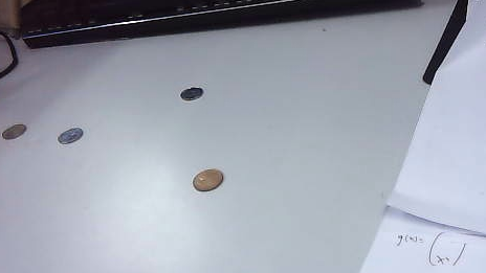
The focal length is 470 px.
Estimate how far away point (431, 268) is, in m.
0.24
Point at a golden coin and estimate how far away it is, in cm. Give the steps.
Pixel: (207, 179)
Endpoints: (192, 180), (223, 180)
Apparent size = 223 − 192 = 31 px
Actual size ≈ 2.2 cm
Depth = focal length × actual size ÷ apparent size = 470 × 2.2 ÷ 31 = 33.4 cm
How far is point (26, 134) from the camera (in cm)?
39.2
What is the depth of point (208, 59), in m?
0.45
